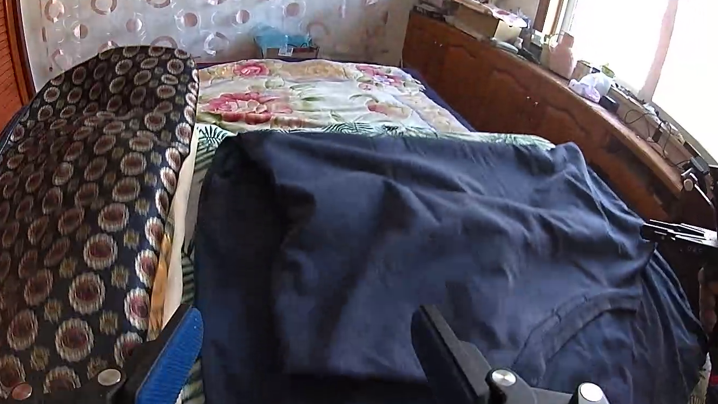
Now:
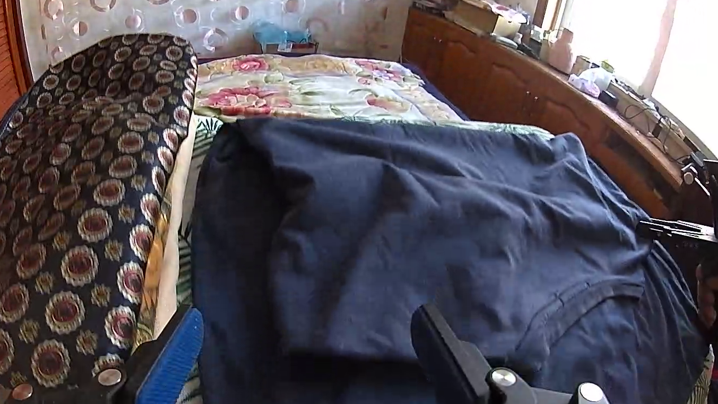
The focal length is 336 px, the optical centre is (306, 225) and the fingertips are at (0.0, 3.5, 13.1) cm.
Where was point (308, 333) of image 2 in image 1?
[309, 353]
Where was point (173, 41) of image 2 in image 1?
[175, 54]
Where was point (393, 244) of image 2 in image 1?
[393, 263]
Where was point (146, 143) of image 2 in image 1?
[149, 165]
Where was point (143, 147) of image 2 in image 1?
[146, 168]
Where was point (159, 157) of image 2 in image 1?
[162, 179]
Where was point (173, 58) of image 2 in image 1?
[174, 71]
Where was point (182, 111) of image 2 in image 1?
[184, 128]
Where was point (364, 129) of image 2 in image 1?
[365, 142]
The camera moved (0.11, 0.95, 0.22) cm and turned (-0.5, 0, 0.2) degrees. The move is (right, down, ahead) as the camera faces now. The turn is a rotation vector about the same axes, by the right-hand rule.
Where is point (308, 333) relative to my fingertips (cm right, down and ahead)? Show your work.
In image 1: (309, 353)
Lens distortion: too large to triangulate
Estimated depth ~ 14.9 cm
Right of the camera = (x - centre x) * depth / focal length = (308 - 306) * 14.9 / 336 = 0.1 cm
Down from the camera = (y - centre y) * depth / focal length = (333 - 225) * 14.9 / 336 = 4.8 cm
Offset = (right, down, depth) - fingertips = (0.1, 4.8, 14.9) - (0.0, 3.5, 13.1) = (0.1, 1.3, 1.8) cm
If I closed now, would that point be between the fingertips? no
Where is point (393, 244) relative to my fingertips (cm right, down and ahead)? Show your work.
In image 1: (393, 263)
Lens distortion: small
With the camera's turn undone = (393, 263) rotated by (0.5, 0, -0.2) degrees = (393, 260)
Parallax in y = 260 - 244 = 16 px
Pixels from centre = 260 - 225 = 35 px
Depth = (focal length * move down - pixels from centre * move ahead) / parallax = (336 * 0.95 - 35 * 0.22) / 16 = (319.2 - 7.7) / 16 = 311.5 / 16 = 19.5 cm
Right of the camera = (x - centre x) * depth / focal length = (393 - 306) * 19.5 / 336 = 5.0 cm
Down from the camera = (y - centre y) * depth / focal length = (244 - 225) * 19.5 / 336 = 1.1 cm
Offset = (right, down, depth) - fingertips = (5.0, 1.1, 19.5) - (0.0, 3.5, 13.1) = (5.0, -2.4, 6.4) cm
If I closed now, would that point be between the fingertips? no
